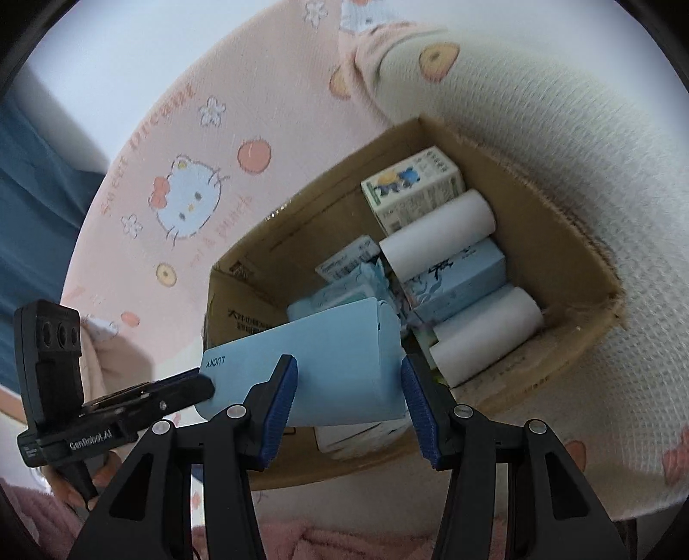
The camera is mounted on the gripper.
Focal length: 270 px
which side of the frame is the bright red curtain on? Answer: The curtain is blue, not red, and it's on the left side.
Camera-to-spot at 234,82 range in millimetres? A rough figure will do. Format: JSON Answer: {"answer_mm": 330}
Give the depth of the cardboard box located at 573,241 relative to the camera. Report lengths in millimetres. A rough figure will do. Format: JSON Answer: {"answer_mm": 111}
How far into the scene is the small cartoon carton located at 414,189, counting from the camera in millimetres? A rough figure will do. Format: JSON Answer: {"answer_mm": 215}
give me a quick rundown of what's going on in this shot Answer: A gripper with dark blue fingertips is at a pale blue rounded block-like item over an open cardboard box. The box holds white rolls, small cartons and some packets, and it sits on patterned bedding with a Hello Kitty print. Another black gripper device is visible at the left, with someone's fingers near it.
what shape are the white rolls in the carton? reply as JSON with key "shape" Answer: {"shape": "cylindrical"}
